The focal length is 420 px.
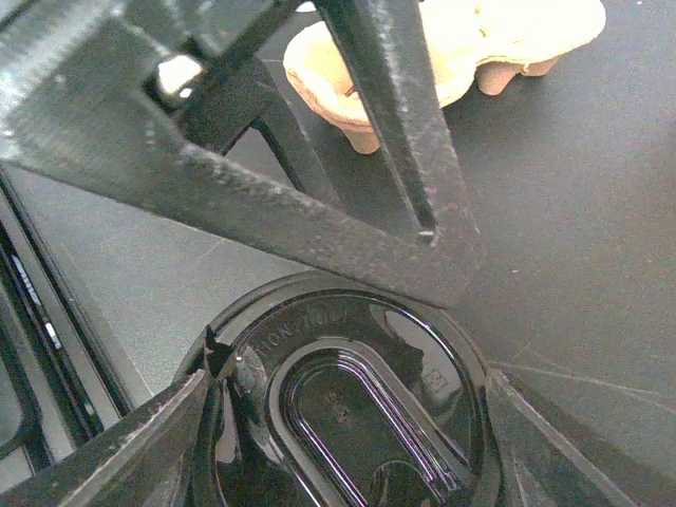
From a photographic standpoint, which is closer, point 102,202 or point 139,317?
point 139,317

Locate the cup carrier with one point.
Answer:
(507, 43)

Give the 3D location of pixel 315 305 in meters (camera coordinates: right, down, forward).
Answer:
(-0.005, 0.013, 0.104)

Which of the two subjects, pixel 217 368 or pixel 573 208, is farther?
pixel 573 208

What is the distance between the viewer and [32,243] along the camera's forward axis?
25.4 centimetres

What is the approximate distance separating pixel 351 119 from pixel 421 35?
0.17 m

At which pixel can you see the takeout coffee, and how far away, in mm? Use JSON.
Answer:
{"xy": [349, 413], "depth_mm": 91}

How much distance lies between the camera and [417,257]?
0.260 feet

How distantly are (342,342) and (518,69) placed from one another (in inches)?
10.40

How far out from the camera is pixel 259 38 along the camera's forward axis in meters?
0.07

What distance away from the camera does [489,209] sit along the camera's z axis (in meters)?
0.25

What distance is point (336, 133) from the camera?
0.29 m

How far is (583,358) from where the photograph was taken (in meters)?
0.20

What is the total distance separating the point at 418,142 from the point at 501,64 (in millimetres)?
242

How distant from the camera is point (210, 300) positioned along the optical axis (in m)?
0.23

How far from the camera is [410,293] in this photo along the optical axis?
8.0 centimetres

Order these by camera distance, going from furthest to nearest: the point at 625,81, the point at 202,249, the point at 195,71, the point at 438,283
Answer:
the point at 625,81 → the point at 202,249 → the point at 438,283 → the point at 195,71

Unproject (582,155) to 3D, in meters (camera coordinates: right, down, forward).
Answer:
(0.161, -0.064, 0.265)

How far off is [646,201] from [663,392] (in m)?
0.12
